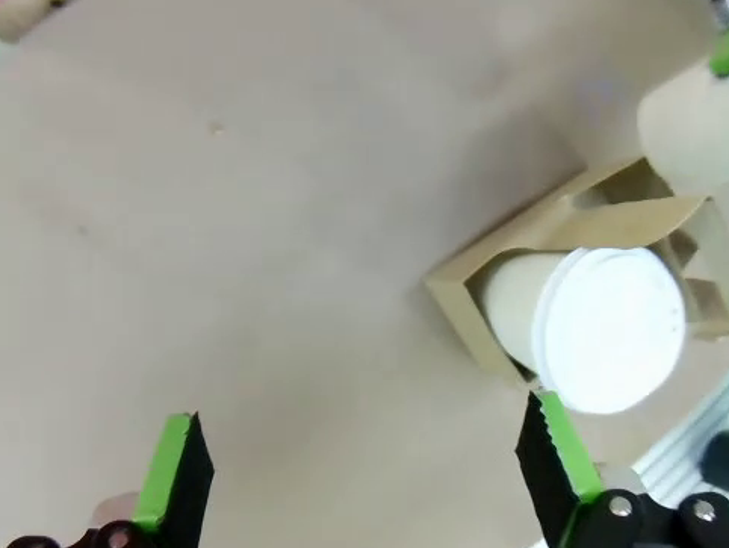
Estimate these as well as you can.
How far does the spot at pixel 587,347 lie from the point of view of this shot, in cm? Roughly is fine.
Roughly 25 cm.

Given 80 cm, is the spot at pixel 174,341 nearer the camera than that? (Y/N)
Y.

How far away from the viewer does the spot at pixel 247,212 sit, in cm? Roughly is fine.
Roughly 40 cm.

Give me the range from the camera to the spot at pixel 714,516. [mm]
Roughly 84 mm.

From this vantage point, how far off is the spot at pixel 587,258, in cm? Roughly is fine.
Roughly 25 cm.

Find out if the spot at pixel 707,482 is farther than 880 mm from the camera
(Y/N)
N.

